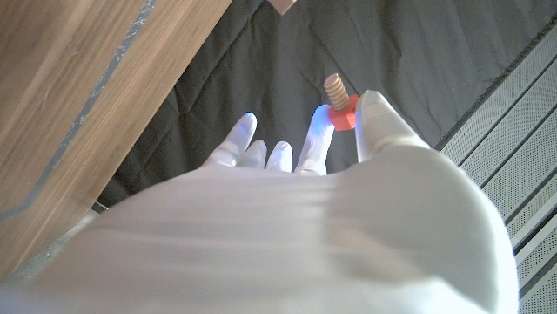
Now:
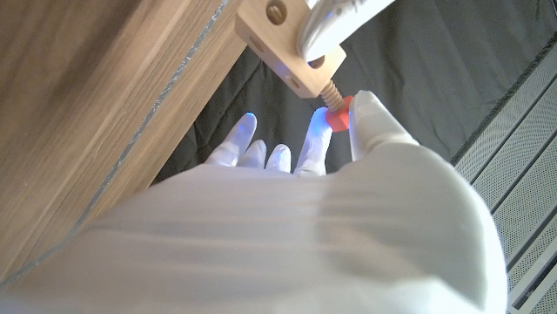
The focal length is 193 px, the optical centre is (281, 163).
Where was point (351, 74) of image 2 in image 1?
[346, 42]
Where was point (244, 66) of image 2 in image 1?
[229, 23]
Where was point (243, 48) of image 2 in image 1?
[229, 1]
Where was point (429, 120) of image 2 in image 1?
[423, 97]
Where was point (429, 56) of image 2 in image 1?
[430, 26]
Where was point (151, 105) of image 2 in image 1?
[113, 50]
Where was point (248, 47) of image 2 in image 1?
[234, 1]
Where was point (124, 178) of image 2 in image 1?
[91, 138]
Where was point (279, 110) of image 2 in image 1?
[268, 77]
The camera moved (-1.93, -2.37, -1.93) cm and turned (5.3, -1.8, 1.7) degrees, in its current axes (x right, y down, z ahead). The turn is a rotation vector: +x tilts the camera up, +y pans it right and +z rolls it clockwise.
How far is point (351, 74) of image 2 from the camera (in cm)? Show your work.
In image 1: (346, 42)
Lens distortion: small, but non-square pixels can throw off triangulation
Estimated depth ≈ 60.7 cm
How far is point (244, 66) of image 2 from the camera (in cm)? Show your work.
In image 1: (229, 23)
Lens distortion: small, but non-square pixels can throw off triangulation
Estimated depth ≈ 54.0 cm
